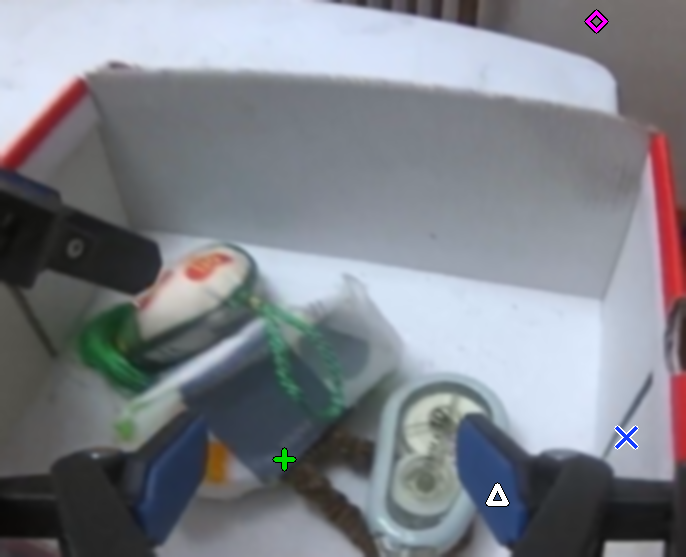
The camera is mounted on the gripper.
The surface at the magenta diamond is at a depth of 111 cm.
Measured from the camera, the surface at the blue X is 21 cm away.
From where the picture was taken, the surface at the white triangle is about 10 cm away.
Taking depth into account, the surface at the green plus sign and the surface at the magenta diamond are 117 cm apart.
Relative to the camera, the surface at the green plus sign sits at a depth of 23 cm.
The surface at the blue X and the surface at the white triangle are 13 cm apart.
